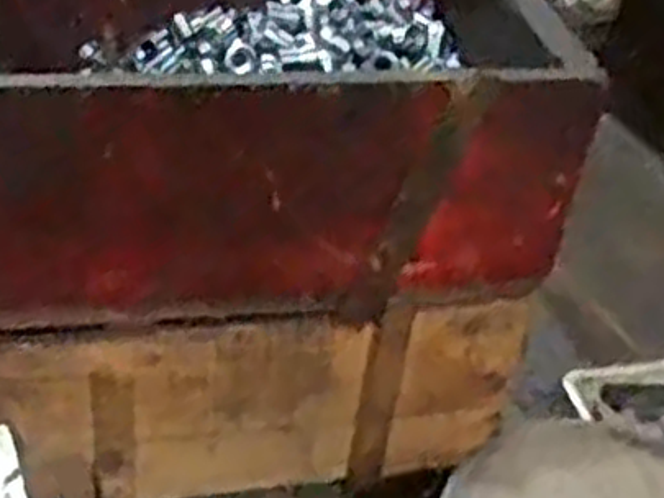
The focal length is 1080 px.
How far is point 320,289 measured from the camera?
0.642 meters

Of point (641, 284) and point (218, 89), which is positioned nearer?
point (218, 89)

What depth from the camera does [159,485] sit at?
0.703 meters

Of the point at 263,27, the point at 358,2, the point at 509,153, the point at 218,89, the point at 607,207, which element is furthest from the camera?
the point at 607,207

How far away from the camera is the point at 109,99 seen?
1.741 feet

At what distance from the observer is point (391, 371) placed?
69.1 centimetres

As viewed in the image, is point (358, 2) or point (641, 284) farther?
point (641, 284)

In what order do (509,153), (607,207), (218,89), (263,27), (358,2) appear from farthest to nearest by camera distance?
1. (607,207)
2. (358,2)
3. (263,27)
4. (509,153)
5. (218,89)

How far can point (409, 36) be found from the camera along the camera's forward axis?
0.711 m

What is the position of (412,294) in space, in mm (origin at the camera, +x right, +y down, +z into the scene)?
(48, 27, 660)

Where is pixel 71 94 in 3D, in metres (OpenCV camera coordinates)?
(-0.128, -0.076, 0.523)

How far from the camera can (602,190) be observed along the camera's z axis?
2.352m

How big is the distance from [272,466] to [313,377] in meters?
0.082

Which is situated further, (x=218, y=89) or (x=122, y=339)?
(x=122, y=339)

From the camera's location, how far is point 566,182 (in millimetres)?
634

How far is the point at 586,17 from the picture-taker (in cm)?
254.5

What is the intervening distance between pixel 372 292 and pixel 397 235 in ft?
0.140

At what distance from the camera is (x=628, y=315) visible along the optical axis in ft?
7.697

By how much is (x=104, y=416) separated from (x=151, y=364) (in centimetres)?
4.6

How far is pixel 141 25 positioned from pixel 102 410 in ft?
0.877

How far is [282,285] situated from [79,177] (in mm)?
144

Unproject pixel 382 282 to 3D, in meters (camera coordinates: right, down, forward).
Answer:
(0.029, 0.020, 0.639)

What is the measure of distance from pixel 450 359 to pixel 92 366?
22.7 centimetres
